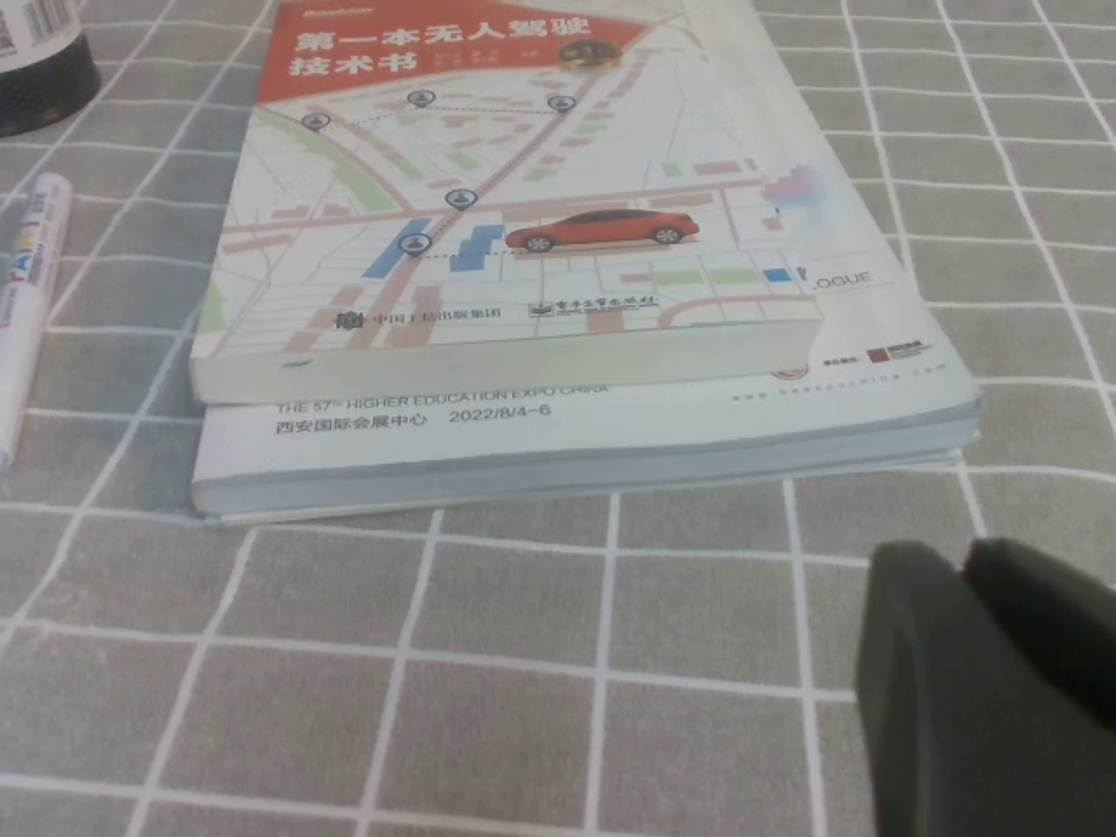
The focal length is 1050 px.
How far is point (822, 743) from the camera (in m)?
0.238
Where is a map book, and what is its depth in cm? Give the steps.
Location: (539, 229)
Endpoints: (229, 204), (825, 182)
Size in pixels = √((825 - 229)² + (204 - 182)²) = 596 px
Actual size ≈ 20.2 cm
Distance from the camera = focal length × actual size / size in pixels = 1050 × 20.2 / 596 = 35.6 cm
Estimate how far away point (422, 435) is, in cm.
28.7
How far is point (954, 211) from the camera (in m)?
0.394
